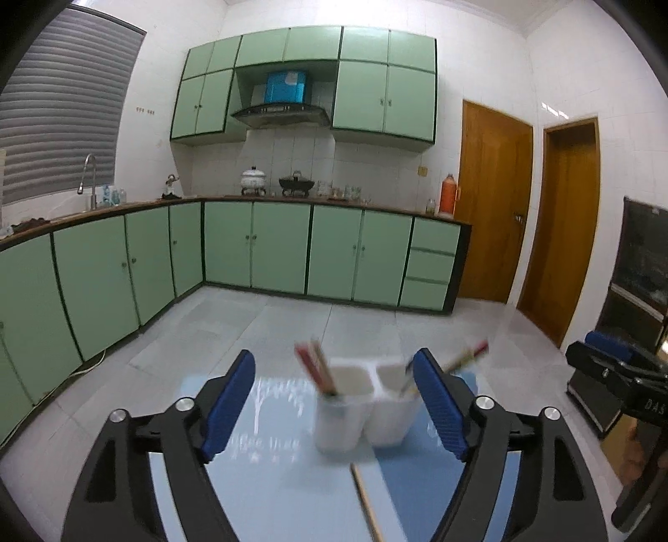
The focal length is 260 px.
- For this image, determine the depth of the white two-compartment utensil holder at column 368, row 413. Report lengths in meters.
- It's 0.29 m away.
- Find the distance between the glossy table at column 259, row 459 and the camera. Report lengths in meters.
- Estimated at 0.28 m.
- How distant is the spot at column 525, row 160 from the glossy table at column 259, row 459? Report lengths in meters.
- Around 3.01 m.
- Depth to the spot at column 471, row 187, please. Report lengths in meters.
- The camera is 2.06 m from the spot at column 471, row 187.
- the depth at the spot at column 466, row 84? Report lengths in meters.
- Looks like 1.68 m.
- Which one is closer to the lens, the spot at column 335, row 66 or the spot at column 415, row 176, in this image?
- The closer one is the spot at column 335, row 66.
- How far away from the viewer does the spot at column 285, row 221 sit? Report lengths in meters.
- I'd estimate 1.83 m.
